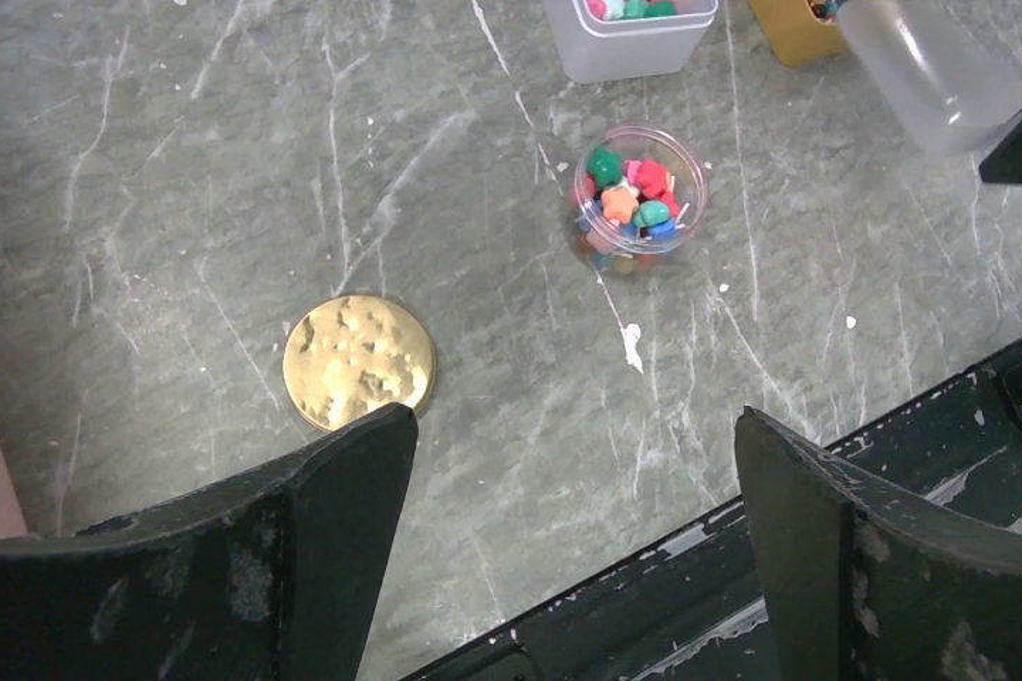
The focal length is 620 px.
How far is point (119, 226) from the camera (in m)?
0.345
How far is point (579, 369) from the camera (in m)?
0.401
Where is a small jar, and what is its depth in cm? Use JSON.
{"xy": [622, 244], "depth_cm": 37.3}
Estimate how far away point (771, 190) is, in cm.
46.8
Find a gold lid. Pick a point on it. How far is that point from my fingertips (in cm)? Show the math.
Where the fingertips would meet: pixel (572, 416), depth ≈ 14.9 cm
Gold lid: pixel (358, 362), depth ≈ 35.4 cm
Forward = object depth − fingertip depth = 35.4 − 14.9 = 20.5 cm
Right of the fingertips ≈ -13.2 cm
Down from the fingertips ≈ -0.7 cm
Total distance = √(forward² + right² + down²) = √(20.5² + (-13.2)² + (-0.7)²) = 24.4 cm
